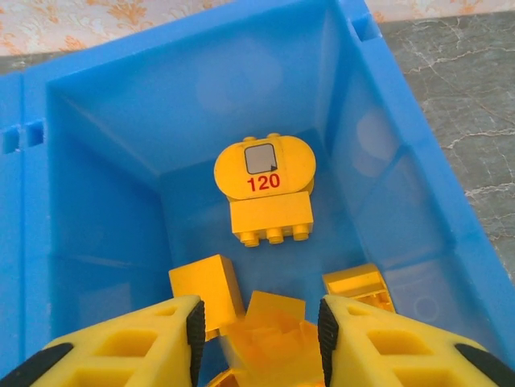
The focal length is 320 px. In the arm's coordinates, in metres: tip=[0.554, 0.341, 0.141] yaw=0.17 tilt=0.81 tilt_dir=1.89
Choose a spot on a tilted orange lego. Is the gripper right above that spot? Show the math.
Tilted orange lego: at (269, 330)
Going straight down, the gripper lands at: (286, 307)
Gap right in the picture ≈ -0.006 m
Gap up in the picture ≈ -0.010 m
Picture right, in the arm's axes = (cos(yaw), sin(yaw)) = (cos(0.17), sin(0.17)) = (0.986, 0.169)
Picture up, in the arm's axes = (-sin(yaw), cos(yaw)) = (-0.169, 0.986)
Move = gap right × picture right + gap up × picture up = -0.006 × (0.986, 0.169) + (-0.010) × (-0.169, 0.986) = (-0.004, -0.011) m
Target = tip + move = (0.554, 0.341) + (-0.004, -0.011) = (0.550, 0.330) m
Length of the move = √((-0.004)² + (-0.011)²) = 0.012 m
Lined up (within 0.02 m)? 0.012 < 0.02, so yes
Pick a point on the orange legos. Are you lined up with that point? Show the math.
Orange legos: at (271, 205)
Going straight down, the gripper lands at: (286, 307)
Gap right in the picture ≈ -0.006 m
Gap up in the picture ≈ 0.057 m
Picture right, in the arm's axes = (cos(yaw), sin(yaw)) = (cos(0.17), sin(0.17)) = (0.986, 0.169)
Picture up, in the arm's axes = (-sin(yaw), cos(yaw)) = (-0.169, 0.986)
Move = gap right × picture right + gap up × picture up = -0.006 × (0.986, 0.169) + 0.057 × (-0.169, 0.986) = (-0.016, 0.055) m
Target = tip + move = (0.554, 0.341) + (-0.016, 0.055) = (0.538, 0.396) m
Length of the move = √((-0.016)² + 0.055²) = 0.057 m
Lined up (within 0.02 m)? 0.057 ≥ 0.02, so no
